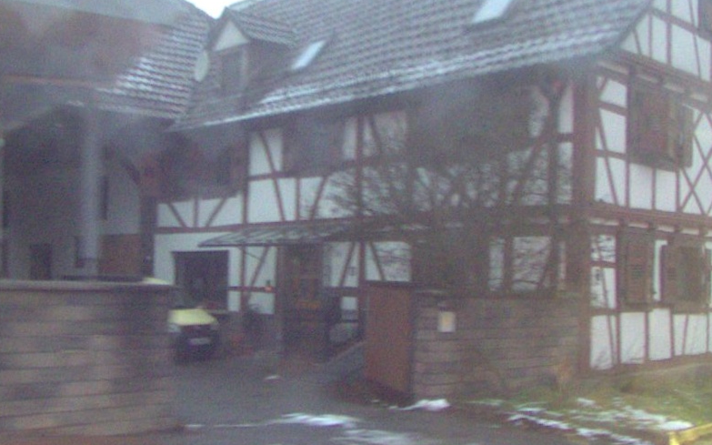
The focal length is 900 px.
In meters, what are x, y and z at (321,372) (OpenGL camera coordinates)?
(-0.58, -2.38, -14.90)

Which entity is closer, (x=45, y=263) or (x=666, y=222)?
(x=666, y=222)

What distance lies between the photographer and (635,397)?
39.3 feet

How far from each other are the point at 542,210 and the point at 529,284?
1976mm

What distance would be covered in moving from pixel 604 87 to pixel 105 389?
9140 millimetres

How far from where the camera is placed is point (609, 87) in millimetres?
14333

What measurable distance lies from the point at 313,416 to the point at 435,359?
2282 mm

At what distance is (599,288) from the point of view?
1345cm

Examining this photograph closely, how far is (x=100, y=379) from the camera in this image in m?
7.87

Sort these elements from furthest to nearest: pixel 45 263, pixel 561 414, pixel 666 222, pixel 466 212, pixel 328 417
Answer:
pixel 45 263
pixel 666 222
pixel 466 212
pixel 561 414
pixel 328 417

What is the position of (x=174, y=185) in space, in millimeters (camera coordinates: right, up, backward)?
(-4221, 866, -20773)

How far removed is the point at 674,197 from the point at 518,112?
3.13m

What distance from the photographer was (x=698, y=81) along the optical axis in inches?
642

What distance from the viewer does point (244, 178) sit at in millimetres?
18694

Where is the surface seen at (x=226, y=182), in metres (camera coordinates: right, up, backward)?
(-2.79, 0.84, -19.40)

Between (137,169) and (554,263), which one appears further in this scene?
(137,169)

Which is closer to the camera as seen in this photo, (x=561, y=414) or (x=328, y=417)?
(x=328, y=417)

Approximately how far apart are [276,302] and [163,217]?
4.26m

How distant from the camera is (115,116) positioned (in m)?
20.1

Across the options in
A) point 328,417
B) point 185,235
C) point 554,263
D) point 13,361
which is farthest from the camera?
point 185,235

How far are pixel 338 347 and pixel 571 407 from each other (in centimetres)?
682

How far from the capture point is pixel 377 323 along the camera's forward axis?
1327 centimetres

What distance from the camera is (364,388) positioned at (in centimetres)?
1369
